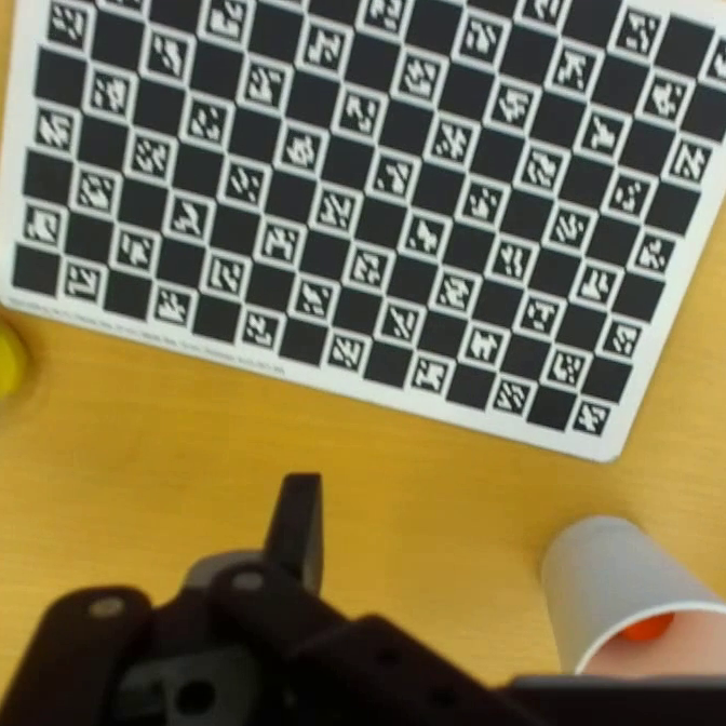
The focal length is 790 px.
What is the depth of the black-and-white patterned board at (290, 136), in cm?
33.1
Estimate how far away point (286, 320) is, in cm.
35.8
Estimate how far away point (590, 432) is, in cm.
37.8
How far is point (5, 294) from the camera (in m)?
0.351
